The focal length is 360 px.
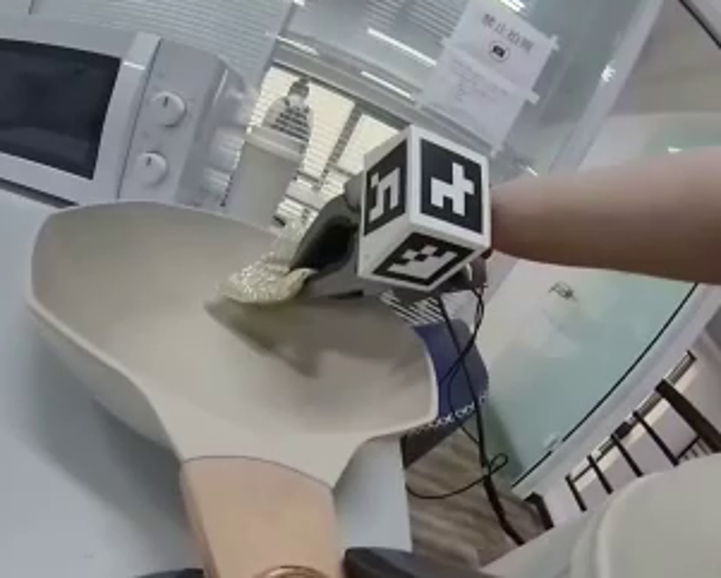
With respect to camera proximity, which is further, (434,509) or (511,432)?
(511,432)

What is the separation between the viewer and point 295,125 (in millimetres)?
1322

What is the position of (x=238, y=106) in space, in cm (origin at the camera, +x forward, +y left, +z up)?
(52.7, 17.1, 28.5)

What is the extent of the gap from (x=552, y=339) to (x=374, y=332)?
212.5 centimetres

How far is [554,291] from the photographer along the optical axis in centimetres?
217.7

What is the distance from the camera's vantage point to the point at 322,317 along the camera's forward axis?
342 millimetres

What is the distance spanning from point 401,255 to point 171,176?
349 mm

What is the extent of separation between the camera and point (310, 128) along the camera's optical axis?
1.338 meters

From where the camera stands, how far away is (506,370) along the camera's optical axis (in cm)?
223.0

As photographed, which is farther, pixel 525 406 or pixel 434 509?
pixel 525 406

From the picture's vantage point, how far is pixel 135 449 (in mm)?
182

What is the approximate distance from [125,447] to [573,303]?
2360mm

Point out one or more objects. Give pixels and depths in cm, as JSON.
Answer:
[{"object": "scrubber", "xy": [264, 284], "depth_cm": 34.5}]

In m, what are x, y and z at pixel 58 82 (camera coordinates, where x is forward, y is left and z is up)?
(0.368, 0.371, 0.307)

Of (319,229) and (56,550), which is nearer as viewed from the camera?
(56,550)

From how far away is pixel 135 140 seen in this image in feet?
1.326

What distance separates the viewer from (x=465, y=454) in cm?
179.0

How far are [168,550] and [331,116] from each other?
1412 millimetres
